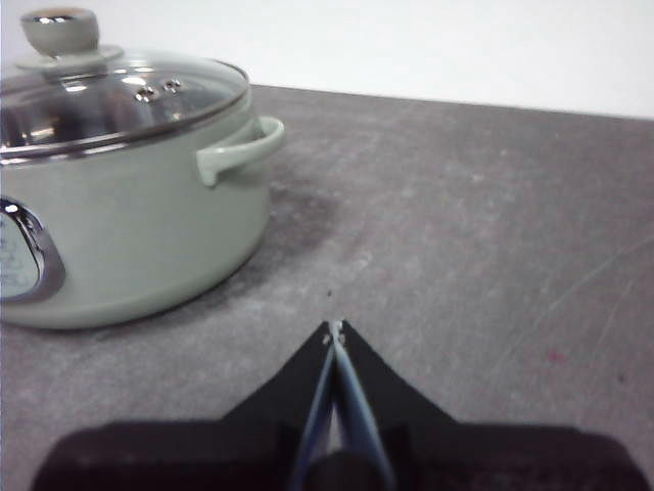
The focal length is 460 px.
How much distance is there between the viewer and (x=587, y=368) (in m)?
0.283

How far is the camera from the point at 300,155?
580mm

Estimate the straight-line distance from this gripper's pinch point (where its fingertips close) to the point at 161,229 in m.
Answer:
0.190

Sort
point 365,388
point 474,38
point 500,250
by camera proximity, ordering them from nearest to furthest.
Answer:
point 365,388 → point 500,250 → point 474,38

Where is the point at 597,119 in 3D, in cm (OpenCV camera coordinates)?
(36.9, -17.6, 65.1)

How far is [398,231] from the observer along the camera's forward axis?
0.424 metres

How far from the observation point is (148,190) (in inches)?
10.73

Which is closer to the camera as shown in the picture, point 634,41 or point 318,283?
point 318,283

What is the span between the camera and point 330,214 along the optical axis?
1.497 feet

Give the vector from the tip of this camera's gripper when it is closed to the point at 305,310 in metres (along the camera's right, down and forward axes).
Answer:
(-0.022, 0.023, 0.204)

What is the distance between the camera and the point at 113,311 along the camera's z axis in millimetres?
297

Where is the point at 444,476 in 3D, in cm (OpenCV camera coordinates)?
(1.3, 2.7, 5.3)

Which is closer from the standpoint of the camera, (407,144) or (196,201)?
(196,201)

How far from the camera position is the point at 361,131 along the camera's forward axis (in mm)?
647

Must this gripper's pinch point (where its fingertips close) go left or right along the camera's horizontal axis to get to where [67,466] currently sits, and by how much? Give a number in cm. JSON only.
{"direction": "left", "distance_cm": 3.0}

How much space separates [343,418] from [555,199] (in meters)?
0.423

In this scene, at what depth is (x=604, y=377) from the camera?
0.277m

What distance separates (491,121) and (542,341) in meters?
0.438

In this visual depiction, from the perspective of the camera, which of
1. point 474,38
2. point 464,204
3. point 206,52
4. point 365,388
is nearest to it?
point 365,388

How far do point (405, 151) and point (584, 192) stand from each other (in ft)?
0.683

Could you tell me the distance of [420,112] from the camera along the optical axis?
70.7cm

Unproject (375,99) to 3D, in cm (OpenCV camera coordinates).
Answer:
(6.7, -24.0, 76.8)

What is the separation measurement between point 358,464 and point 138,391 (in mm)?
231

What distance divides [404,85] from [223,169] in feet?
1.819

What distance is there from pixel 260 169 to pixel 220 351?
0.136m

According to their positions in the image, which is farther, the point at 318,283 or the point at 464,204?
the point at 464,204

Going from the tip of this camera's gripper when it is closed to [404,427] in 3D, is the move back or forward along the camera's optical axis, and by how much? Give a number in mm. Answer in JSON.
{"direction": "back", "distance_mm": 70}
